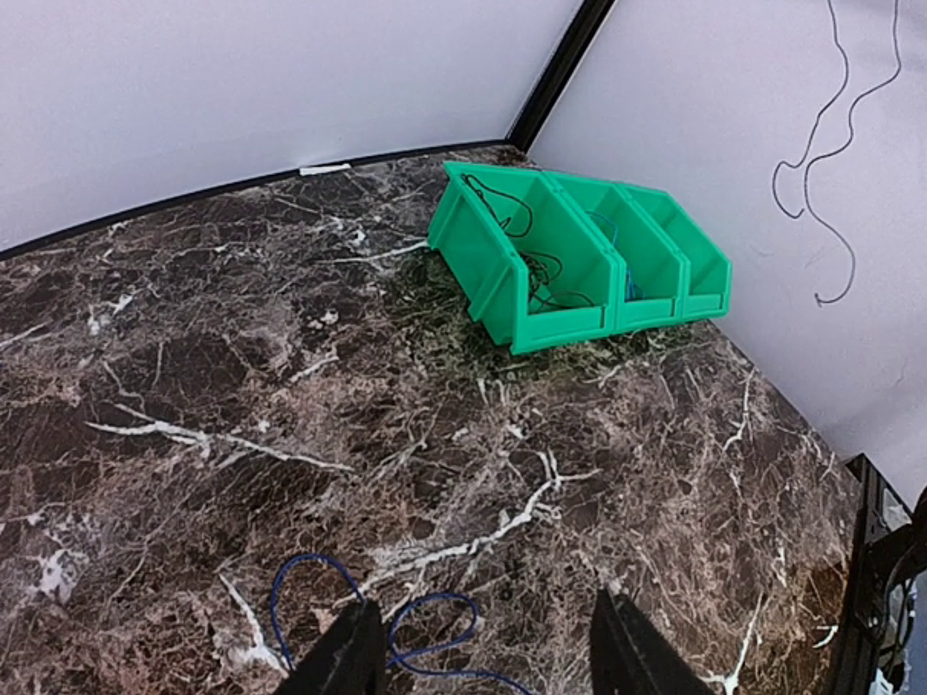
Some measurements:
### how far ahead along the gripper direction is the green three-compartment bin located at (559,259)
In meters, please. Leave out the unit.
0.43

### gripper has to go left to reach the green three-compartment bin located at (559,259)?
no

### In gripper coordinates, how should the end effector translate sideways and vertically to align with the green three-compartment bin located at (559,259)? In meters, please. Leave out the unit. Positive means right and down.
[0.07, 0.04]

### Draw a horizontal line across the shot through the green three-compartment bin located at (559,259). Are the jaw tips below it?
yes

